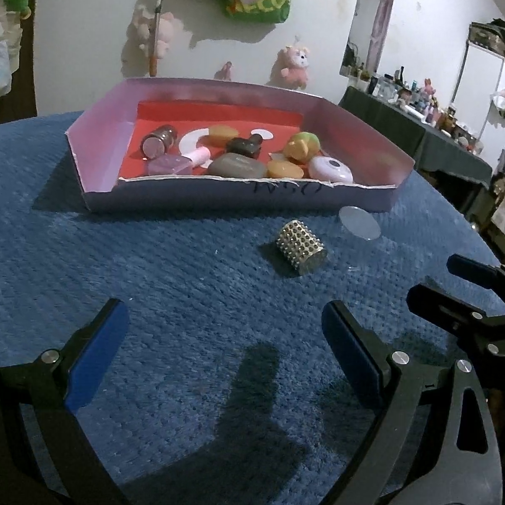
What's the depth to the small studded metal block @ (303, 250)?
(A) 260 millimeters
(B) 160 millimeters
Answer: B
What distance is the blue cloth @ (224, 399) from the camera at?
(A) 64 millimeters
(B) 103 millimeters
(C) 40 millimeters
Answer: B
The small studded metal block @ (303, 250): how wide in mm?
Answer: 24 millimeters
